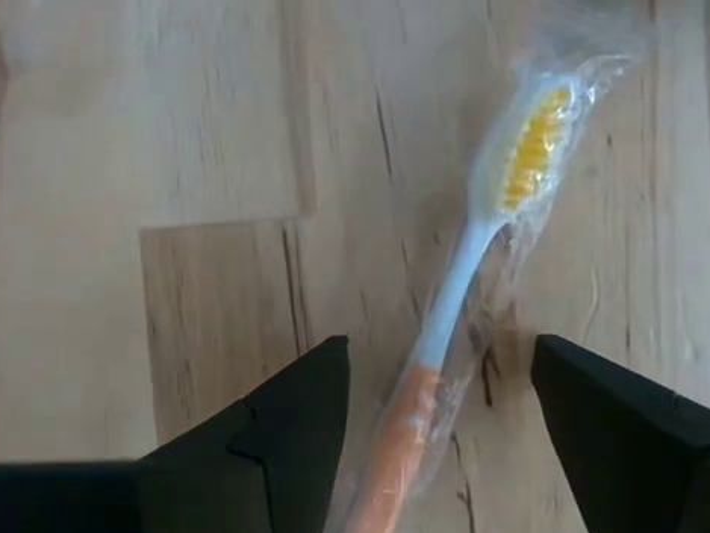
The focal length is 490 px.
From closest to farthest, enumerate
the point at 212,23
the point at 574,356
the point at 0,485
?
1. the point at 0,485
2. the point at 574,356
3. the point at 212,23

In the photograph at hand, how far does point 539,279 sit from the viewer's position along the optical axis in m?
0.10

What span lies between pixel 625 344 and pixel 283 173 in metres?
0.09

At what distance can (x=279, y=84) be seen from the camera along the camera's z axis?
113mm

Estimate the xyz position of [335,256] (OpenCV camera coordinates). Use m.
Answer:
(-0.004, -0.002, 0.112)

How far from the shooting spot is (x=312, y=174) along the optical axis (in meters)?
0.11

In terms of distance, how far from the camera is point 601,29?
0.10 metres

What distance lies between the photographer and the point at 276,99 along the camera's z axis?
0.11 meters

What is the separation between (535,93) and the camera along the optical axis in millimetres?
98

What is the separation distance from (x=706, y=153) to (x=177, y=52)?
11.9 centimetres

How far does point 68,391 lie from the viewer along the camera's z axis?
12.6 centimetres

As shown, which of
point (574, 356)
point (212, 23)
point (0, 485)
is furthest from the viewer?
point (212, 23)

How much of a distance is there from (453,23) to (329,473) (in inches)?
3.74

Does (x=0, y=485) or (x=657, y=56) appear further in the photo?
(x=657, y=56)

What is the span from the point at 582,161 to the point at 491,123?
2.1 centimetres

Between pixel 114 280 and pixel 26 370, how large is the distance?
1.26 inches

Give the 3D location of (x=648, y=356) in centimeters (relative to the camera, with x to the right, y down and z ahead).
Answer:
(6.4, 2.0, 10.0)

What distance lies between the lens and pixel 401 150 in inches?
4.27

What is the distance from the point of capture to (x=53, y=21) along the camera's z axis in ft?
0.40

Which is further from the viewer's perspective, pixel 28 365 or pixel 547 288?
pixel 28 365

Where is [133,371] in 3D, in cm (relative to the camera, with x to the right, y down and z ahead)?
(-5.2, 2.5, 12.2)

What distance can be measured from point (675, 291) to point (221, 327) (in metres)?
0.10
